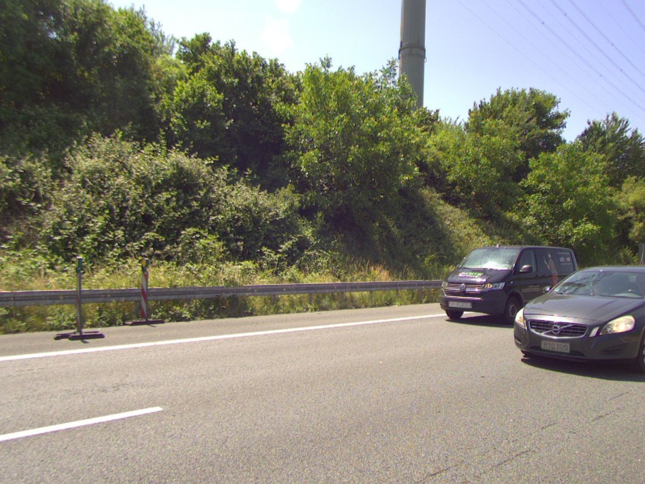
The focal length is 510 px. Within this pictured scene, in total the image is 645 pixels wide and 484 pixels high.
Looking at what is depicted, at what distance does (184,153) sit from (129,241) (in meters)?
7.48

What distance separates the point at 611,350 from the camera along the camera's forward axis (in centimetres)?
663

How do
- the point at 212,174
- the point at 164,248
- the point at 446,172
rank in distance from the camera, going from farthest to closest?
the point at 446,172 → the point at 212,174 → the point at 164,248

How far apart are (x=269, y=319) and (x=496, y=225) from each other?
23.8 m

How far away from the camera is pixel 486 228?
102 ft

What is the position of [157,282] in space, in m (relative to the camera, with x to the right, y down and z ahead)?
(-4.23, 1.00, 13.08)

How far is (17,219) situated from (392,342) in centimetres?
1200

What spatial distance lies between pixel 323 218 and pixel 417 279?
4827 mm

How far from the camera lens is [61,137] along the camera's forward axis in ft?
62.3

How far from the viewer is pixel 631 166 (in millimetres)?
52606

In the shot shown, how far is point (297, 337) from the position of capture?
974cm

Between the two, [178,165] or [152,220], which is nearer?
[152,220]

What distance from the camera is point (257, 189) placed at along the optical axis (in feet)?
66.3

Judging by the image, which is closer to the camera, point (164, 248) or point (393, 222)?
point (164, 248)

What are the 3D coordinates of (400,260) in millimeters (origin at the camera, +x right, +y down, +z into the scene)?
(3696, 835, 23898)

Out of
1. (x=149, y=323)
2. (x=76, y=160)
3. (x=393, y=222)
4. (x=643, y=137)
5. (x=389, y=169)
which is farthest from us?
(x=643, y=137)

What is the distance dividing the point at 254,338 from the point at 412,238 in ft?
57.3

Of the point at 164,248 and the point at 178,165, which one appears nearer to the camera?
the point at 164,248

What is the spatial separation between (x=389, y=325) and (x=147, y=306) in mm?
5975

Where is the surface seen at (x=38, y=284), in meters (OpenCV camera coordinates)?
(-6.24, 0.91, 11.30)

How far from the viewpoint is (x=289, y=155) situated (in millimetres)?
23349

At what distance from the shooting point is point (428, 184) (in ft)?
109

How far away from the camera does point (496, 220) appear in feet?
110
